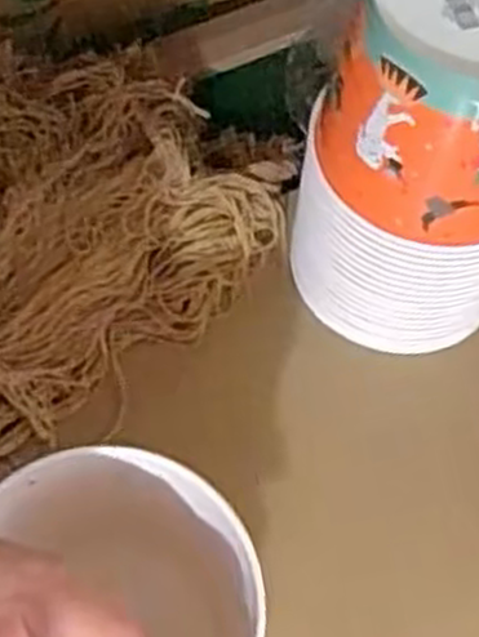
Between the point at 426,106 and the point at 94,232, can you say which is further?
the point at 94,232

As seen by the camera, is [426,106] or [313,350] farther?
[313,350]

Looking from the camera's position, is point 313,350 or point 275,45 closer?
point 313,350

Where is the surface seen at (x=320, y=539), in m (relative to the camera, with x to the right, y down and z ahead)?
(0.054, 0.146, 0.666)

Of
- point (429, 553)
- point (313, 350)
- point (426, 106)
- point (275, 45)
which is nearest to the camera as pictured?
point (426, 106)

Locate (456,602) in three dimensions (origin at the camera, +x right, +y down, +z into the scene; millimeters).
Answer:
(138, 180, 641)

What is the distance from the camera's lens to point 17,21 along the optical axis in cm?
81.6

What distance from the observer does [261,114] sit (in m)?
0.834

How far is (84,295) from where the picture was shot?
68.9 centimetres

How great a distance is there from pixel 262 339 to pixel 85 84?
0.791ft

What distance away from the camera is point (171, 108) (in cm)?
74.5

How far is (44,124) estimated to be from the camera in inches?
29.58

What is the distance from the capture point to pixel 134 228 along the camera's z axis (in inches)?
27.50

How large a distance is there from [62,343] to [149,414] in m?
0.078

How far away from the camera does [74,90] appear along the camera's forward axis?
759 mm

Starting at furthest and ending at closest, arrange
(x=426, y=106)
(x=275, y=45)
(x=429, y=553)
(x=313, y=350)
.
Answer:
(x=275, y=45), (x=313, y=350), (x=429, y=553), (x=426, y=106)

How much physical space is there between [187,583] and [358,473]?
0.459 feet

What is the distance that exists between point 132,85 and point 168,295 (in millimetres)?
171

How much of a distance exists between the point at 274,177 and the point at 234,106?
11.4 centimetres

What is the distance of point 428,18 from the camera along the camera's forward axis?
0.529 m

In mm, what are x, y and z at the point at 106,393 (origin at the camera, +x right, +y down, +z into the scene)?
(-93, 53, 700)

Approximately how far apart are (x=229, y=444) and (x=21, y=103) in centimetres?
31.0

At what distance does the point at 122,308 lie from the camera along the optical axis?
0.701m
